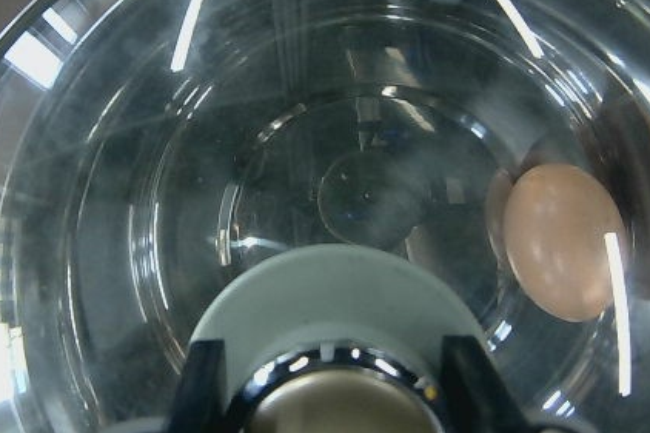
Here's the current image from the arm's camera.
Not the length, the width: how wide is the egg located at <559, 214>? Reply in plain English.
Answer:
The span of the egg located at <559, 214> from edge to edge is 4 cm.
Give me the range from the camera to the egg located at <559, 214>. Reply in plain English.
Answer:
From the lens, the egg located at <559, 214> is about 26 cm away.
